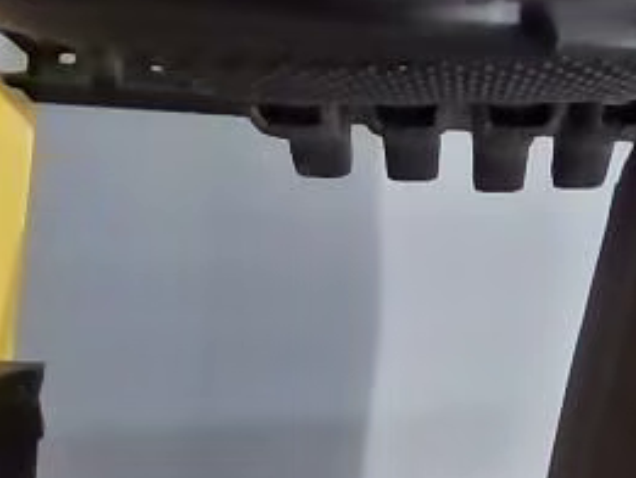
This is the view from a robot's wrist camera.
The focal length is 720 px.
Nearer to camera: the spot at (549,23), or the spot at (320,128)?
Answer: spot at (549,23)
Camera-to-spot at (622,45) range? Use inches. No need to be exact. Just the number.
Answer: 2
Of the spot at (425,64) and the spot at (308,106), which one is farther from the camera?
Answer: spot at (308,106)
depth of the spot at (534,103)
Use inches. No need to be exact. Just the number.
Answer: 4
